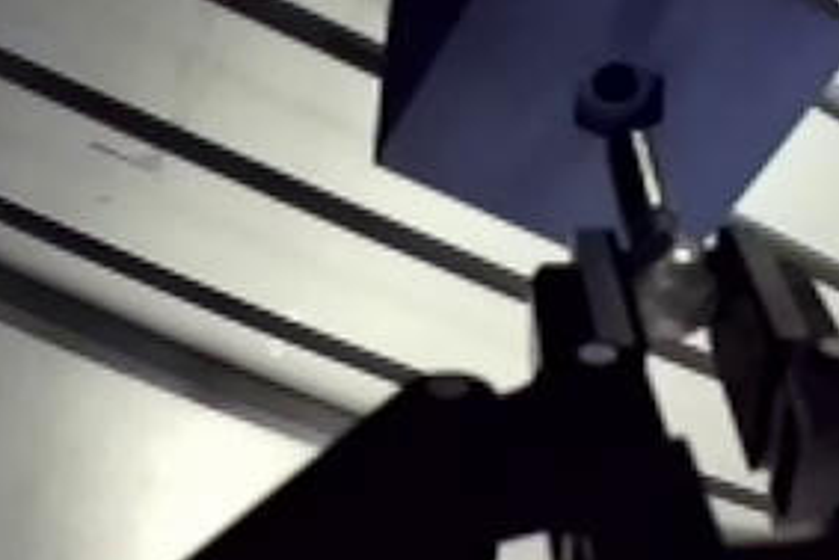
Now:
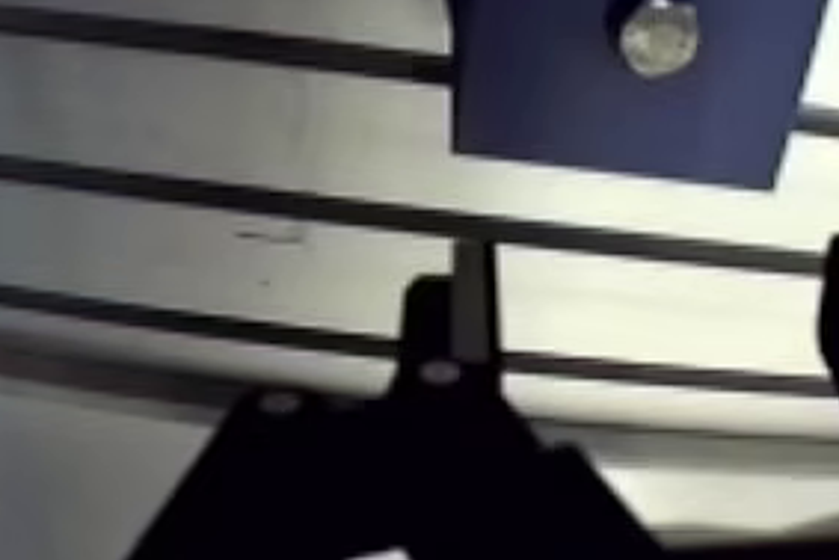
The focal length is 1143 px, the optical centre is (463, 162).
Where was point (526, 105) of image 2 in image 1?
[457, 137]
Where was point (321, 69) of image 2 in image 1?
[233, 9]
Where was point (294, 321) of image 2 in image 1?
[121, 245]
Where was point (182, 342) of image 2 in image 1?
[0, 231]
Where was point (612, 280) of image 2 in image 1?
[447, 296]
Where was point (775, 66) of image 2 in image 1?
[709, 175]
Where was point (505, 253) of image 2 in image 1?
[353, 242]
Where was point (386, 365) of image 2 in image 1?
[197, 312]
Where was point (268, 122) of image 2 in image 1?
[162, 45]
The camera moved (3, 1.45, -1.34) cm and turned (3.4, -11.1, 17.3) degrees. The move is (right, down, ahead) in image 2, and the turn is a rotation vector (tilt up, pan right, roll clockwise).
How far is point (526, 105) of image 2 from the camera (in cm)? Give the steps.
Match in image 1: (457, 137)
Lens distortion: small
Corrected for the turn = (457, 137) rotated by (-3.4, 11.1, -17.3) degrees = (681, 173)
Shift in x = 681 - 526 = 155 px
Pixels from centre = 681 - 463 = 218 px
Depth = (focal length · move right - pixels from centre · move ahead) / shift = (1143 · 3 - 218 · (-1.34)) / 155 = (3429 - (-292.12)) / 155 = 3721.12 / 155 = 24.0 cm
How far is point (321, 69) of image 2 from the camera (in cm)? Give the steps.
Match in image 1: (233, 9)
Lens distortion: small
Corrected for the turn = (233, 9) rotated by (-3.4, 11.1, -17.3) degrees = (431, 120)
Shift in x = 431 - 321 = 110 px
Pixels from centre = 431 - 463 = -32 px
Depth = (focal length · move right - pixels from centre · move ahead) / shift = (1143 · 3 - (-32) · (-1.34)) / 110 = (3429 - 42.88) / 110 = 3386.12 / 110 = 30.8 cm
